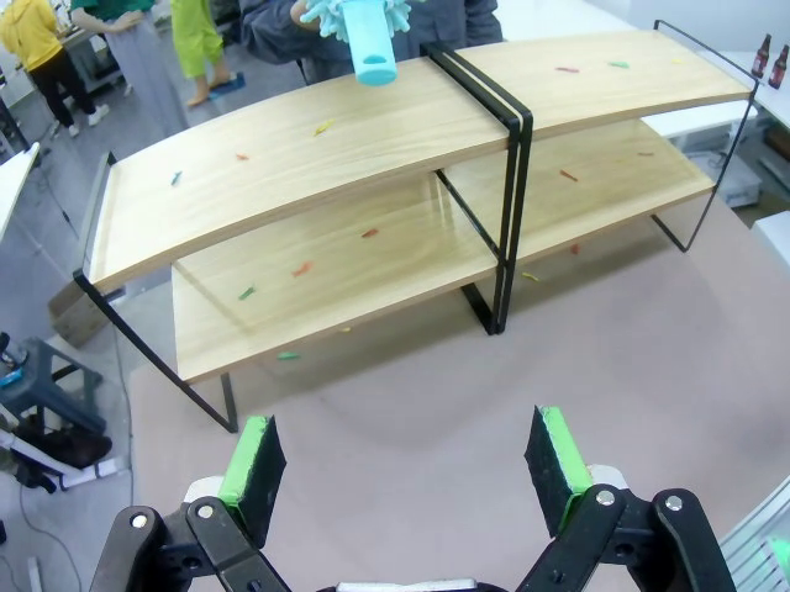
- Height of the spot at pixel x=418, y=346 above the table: 0 centimetres
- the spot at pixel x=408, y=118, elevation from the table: 34 centimetres
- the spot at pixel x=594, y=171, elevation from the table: 16 centimetres
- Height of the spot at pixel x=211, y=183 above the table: 34 centimetres
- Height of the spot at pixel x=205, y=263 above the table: 16 centimetres
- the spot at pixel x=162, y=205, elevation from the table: 34 centimetres
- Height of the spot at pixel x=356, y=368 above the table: 0 centimetres
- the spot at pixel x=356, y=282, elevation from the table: 16 centimetres
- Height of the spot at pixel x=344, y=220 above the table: 16 centimetres
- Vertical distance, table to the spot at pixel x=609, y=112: 34 centimetres
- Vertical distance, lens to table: 57 centimetres
